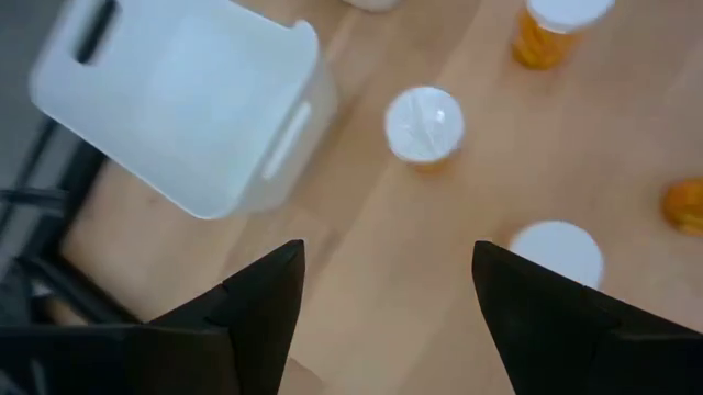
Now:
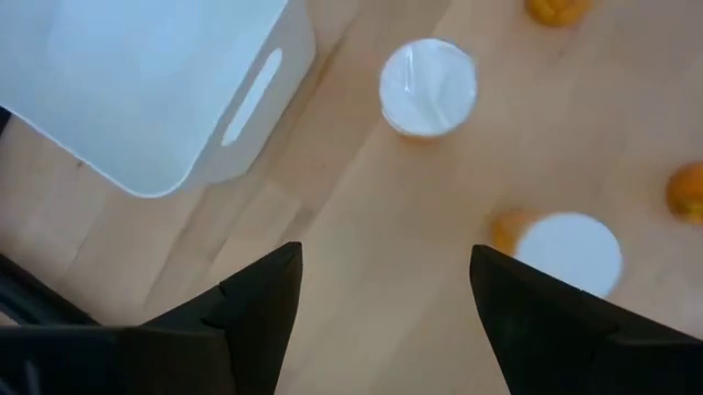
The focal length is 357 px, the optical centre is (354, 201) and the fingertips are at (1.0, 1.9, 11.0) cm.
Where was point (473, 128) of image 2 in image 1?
[474, 158]
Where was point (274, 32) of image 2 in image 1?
[303, 89]
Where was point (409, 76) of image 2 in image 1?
[409, 115]
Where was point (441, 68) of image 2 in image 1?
[433, 106]
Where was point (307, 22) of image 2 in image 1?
[330, 80]
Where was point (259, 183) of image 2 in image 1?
[294, 211]
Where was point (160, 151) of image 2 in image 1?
[214, 185]
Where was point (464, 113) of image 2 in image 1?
[454, 141]
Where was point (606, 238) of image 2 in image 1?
[587, 243]
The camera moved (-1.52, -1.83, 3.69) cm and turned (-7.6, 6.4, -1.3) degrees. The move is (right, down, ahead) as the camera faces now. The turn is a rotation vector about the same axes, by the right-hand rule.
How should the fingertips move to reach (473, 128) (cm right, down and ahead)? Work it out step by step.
Match in image 1: (474, 158)
Lens distortion: small
With the camera's turn undone = (474, 158) rotated by (7.6, -6.4, 1.3) degrees = (435, 113)
Parallax in x = 435 - 473 = -38 px
Pixels from centre = 435 - 354 = 81 px
Depth = (focal length * move right - pixels from centre * move ahead) / parallax = (357 * (-1.52) - 81 * 3.69) / (-38) = (-542.64 - 298.89) / (-38) = -841.53 / (-38) = 22.1 cm
Right of the camera = (x - centre x) * depth / focal length = (473 - 354) * 22.1 / 357 = 7.4 cm
Down from the camera = (y - centre y) * depth / focal length = (128 - 201) * 22.1 / 357 = -4.5 cm
Offset = (right, down, depth) - fingertips = (7.4, -4.5, 22.1) - (1.0, 1.9, 11.0) = (6.4, -6.4, 11.1) cm
Would the fingertips close on that exact spot? no
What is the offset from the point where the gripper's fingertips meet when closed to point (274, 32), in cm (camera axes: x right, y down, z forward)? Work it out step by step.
Match in image 1: (303, 89)
Lens distortion: small
With the camera's turn undone = (303, 89) rotated by (7.6, -6.4, 1.3) degrees = (261, 29)
Parallax in x = 261 - 274 = -13 px
Pixels from centre = 261 - 354 = -93 px
Depth = (focal length * move right - pixels from centre * move ahead) / parallax = (357 * (-1.52) - (-93) * 3.69) / (-13) = (-542.64 - (-343.17)) / (-13) = -199.47 / (-13) = 15.3 cm
Right of the camera = (x - centre x) * depth / focal length = (274 - 354) * 15.3 / 357 = -3.4 cm
Down from the camera = (y - centre y) * depth / focal length = (32 - 201) * 15.3 / 357 = -7.2 cm
Offset = (right, down, depth) - fingertips = (-3.4, -7.2, 15.3) - (1.0, 1.9, 11.0) = (-4.4, -9.1, 4.3) cm
Would the fingertips close on that exact spot? no
